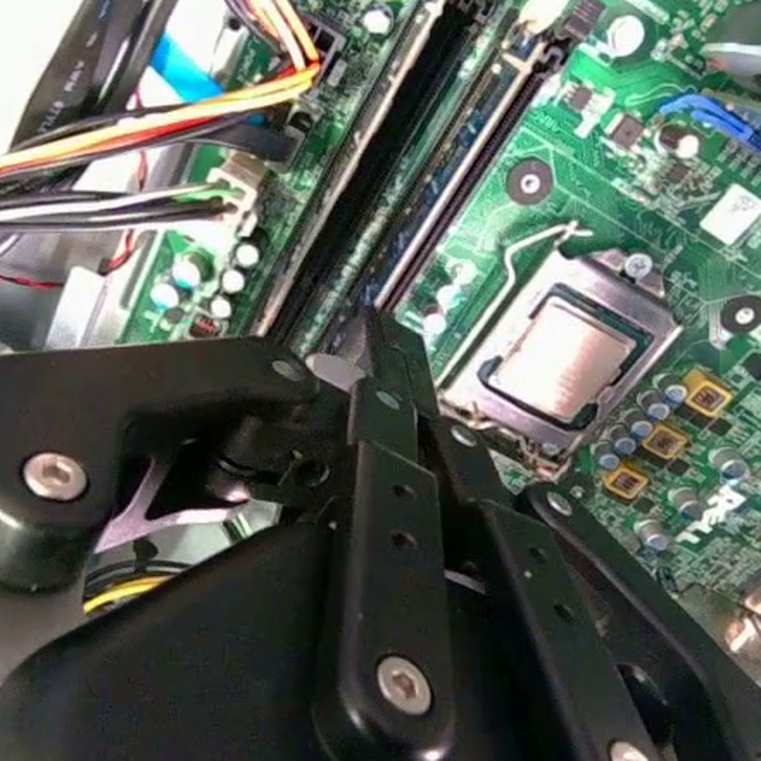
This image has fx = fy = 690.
Query: width of the processor socket at pixel column 584, row 332 (centimeters)? Round it. Use a full sentence.
Result: The processor socket at pixel column 584, row 332 has a width of 6 cm.
Query: dist the processor socket at pixel column 584, row 332 to the motherboard at pixel column 618, row 216 (centimeters)? Round it. Use a full sentence.
Result: A straight line from the processor socket at pixel column 584, row 332 to the motherboard at pixel column 618, row 216 would be 3 cm long.
